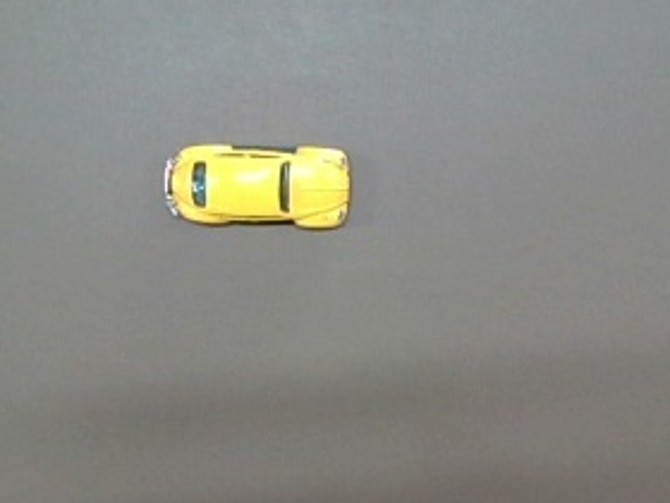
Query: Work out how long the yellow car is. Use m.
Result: 0.109 m
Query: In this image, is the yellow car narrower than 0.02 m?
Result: no
